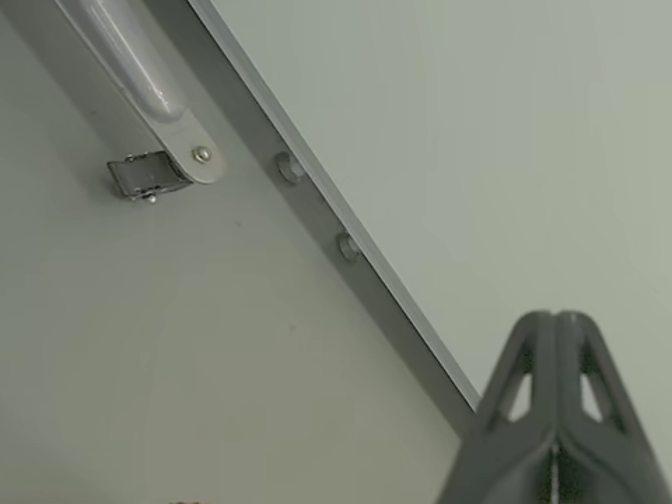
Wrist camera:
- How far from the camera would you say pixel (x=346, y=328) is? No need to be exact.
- 31 in
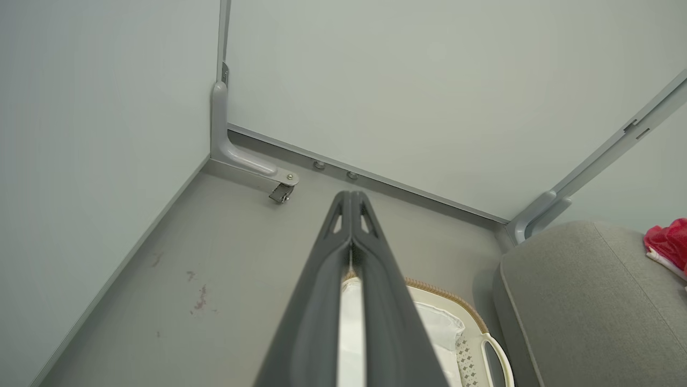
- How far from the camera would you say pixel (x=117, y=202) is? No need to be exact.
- 13 in
